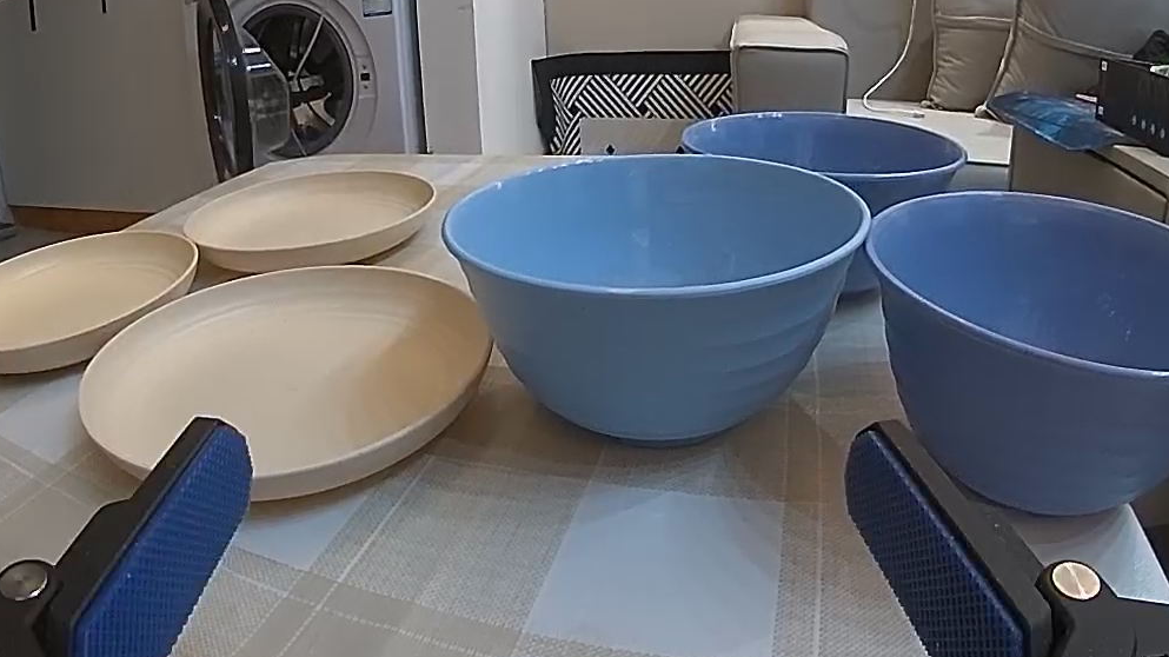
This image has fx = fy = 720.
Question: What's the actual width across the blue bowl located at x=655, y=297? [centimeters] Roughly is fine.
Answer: 12 centimeters

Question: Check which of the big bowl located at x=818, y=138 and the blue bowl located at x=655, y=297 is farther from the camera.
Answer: The big bowl

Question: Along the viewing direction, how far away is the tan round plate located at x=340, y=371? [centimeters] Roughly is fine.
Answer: 32 centimeters

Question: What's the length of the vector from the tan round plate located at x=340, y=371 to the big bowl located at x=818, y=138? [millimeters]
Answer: 332 millimeters

